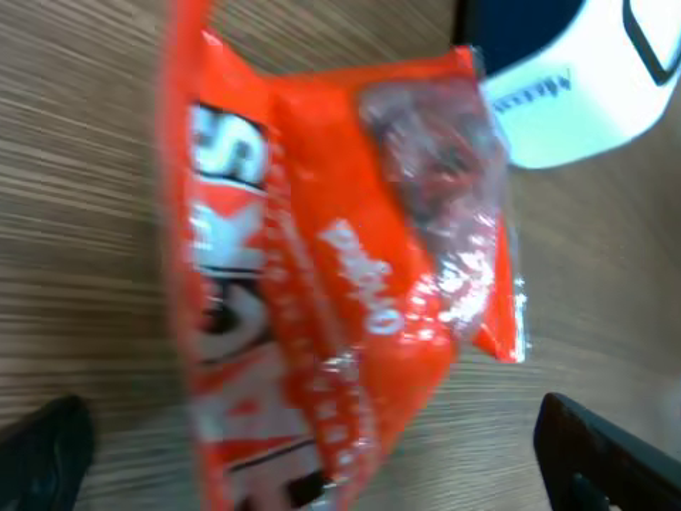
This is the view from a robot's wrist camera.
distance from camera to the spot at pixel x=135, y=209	4.2 inches
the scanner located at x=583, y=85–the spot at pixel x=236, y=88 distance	5.4 inches
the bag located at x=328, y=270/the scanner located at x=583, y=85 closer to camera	the bag
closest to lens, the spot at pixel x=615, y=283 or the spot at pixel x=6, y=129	the spot at pixel x=6, y=129
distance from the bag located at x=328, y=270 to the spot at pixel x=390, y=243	0.5 inches
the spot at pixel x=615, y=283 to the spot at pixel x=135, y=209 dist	14.1 inches
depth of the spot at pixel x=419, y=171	4.1 inches
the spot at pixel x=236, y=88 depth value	3.7 inches
